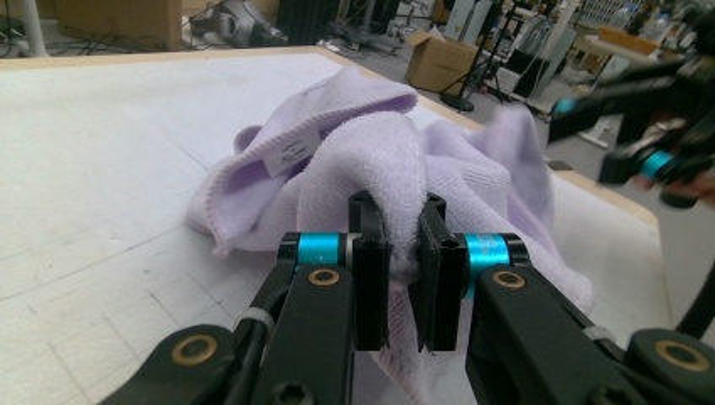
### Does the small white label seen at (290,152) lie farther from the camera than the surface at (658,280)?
No.

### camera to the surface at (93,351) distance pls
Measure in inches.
5.7

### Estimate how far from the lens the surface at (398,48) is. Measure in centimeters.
357.5

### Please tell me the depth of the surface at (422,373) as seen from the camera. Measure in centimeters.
9.9

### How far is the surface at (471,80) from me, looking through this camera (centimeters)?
272.7

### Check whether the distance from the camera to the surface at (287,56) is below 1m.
Yes.

